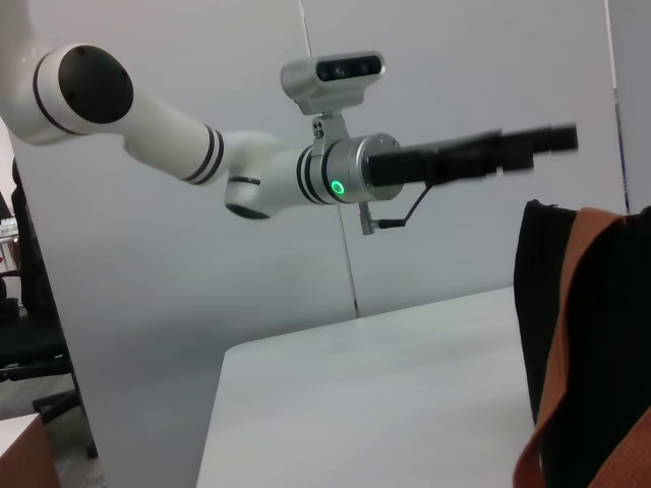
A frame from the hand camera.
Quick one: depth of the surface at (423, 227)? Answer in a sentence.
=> The camera is separated from the surface at (423, 227) by 86.5 cm.
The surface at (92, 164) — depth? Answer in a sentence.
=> Relative to the camera, the surface at (92, 164) sits at a depth of 80.5 cm.
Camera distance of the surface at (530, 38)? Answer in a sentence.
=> The depth of the surface at (530, 38) is 83.4 cm.
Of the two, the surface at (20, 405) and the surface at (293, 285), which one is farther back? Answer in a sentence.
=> Between the surface at (20, 405) and the surface at (293, 285), the more distant from the lens is the surface at (20, 405).
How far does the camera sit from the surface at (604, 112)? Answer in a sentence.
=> In this image, the depth of the surface at (604, 112) is roughly 86.0 cm.
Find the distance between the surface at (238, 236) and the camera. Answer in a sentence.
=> From the lens, the surface at (238, 236) is about 84.0 cm away.
